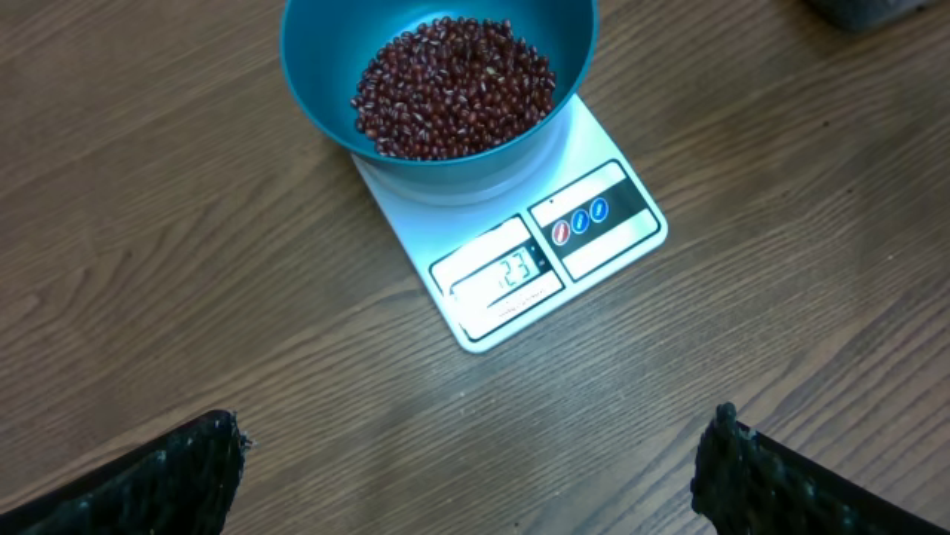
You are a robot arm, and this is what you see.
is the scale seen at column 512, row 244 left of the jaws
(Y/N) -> N
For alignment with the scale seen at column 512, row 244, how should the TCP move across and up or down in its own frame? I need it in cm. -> To line the gripper up with the scale seen at column 512, row 244 in its own frame, it should move 2.3 centimeters right and 4.8 centimeters down.
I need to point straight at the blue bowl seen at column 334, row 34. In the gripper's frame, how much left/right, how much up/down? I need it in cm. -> Move the gripper 8.7 centimeters left and 7.2 centimeters up.
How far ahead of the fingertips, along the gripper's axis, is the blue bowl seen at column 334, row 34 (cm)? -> Something like 25.5 centimeters.
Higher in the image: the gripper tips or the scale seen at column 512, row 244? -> The scale seen at column 512, row 244 is higher in the image.
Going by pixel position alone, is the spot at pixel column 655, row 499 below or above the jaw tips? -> The spot at pixel column 655, row 499 appears below the jaw tips in the camera image.
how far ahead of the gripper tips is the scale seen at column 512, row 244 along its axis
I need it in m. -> 0.211 meters in the pointing direction.
